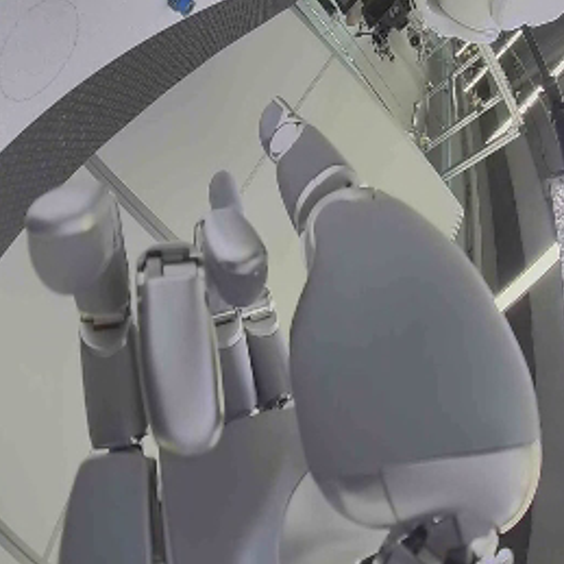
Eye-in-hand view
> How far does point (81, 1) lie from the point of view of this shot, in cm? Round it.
Approximately 14 centimeters
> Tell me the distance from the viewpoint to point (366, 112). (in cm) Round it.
Approximately 128 centimeters
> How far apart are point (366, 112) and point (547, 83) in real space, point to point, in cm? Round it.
Approximately 88 centimeters
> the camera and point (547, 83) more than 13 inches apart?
Yep
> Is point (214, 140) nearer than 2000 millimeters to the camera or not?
Yep
